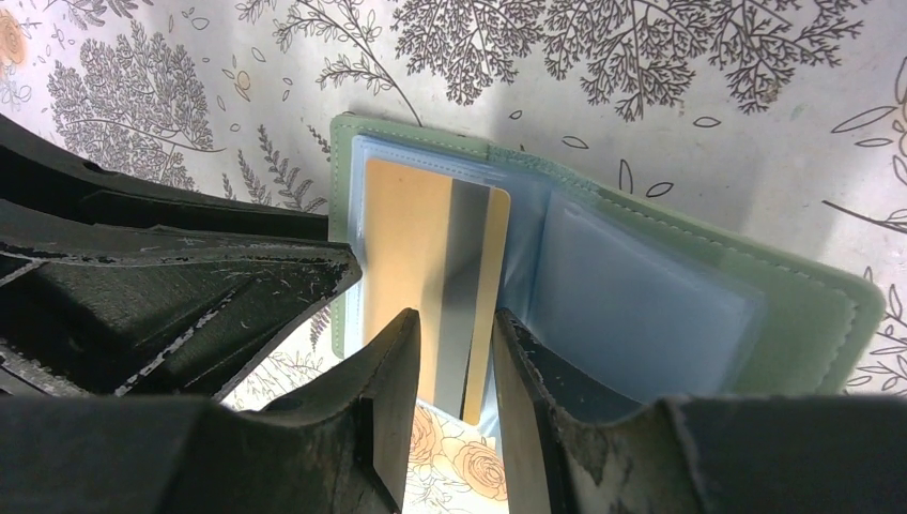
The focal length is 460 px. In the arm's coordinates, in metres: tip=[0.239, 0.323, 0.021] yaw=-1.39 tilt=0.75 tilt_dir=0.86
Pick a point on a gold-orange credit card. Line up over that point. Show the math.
Gold-orange credit card: at (406, 246)
Where the gripper would land: (472, 306)
Gap right in the image ~ -0.021 m
Gap up in the image ~ 0.020 m
Image right, in the arm's axes = (cos(yaw), sin(yaw)) = (cos(-1.39), sin(-1.39)) = (0.180, -0.984)
Image up, in the arm's axes = (-sin(yaw), cos(yaw)) = (0.984, 0.180)
Move = gap right * image right + gap up * image up = -0.021 * (0.180, -0.984) + 0.020 * (0.984, 0.180) = (0.016, 0.024) m
New position = tip + move = (0.239, 0.323) + (0.016, 0.024) = (0.255, 0.347) m
Distance to move = sqrt(0.016**2 + 0.024**2) = 0.029 m
Lined up before the move (within 0.02 m)? 0.029 >= 0.02, so no
